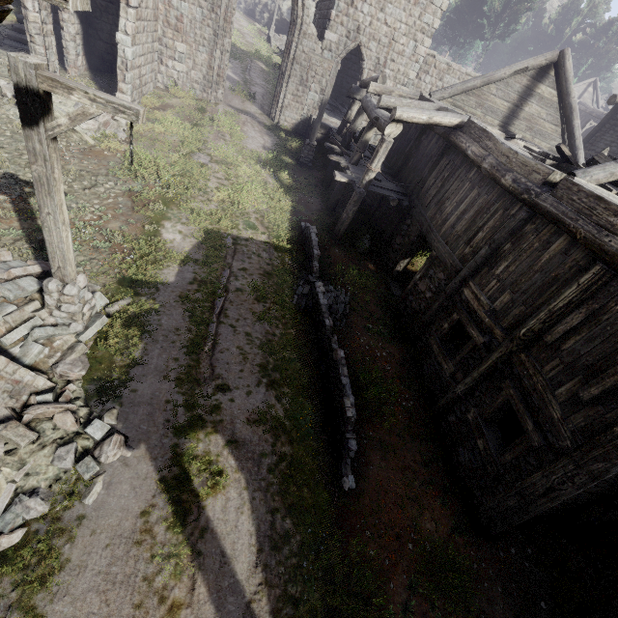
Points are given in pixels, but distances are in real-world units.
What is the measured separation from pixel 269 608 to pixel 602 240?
835cm

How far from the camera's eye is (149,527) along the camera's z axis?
15.8 feet

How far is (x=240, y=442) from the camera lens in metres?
6.16

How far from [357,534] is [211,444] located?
10.8 ft

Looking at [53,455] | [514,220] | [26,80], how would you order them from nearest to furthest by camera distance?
[26,80], [53,455], [514,220]

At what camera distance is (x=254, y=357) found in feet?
25.0

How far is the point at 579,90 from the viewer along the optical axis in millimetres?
44844

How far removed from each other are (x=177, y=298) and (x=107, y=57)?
17004 mm

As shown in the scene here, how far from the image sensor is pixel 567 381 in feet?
18.8

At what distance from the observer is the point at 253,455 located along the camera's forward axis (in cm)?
607

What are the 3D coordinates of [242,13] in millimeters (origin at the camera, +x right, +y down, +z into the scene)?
(-10569, -47292, 49375)

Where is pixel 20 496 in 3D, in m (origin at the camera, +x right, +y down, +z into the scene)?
(-4.19, 2.73, 4.50)

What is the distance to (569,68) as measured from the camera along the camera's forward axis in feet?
41.4

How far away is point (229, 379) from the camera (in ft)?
23.1

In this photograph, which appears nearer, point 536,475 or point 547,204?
point 536,475

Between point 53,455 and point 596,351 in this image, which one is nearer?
point 53,455

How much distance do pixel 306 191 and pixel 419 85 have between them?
42.4ft

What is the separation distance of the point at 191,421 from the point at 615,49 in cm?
7613

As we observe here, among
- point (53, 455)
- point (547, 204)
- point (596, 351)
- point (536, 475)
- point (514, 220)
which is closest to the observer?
point (53, 455)

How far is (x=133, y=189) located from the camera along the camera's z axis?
10.7 metres

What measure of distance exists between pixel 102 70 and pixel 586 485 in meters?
25.0

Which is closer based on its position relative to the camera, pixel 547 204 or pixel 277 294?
pixel 547 204

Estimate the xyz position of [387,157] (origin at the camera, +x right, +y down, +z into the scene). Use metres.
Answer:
(3.81, -7.32, 14.96)
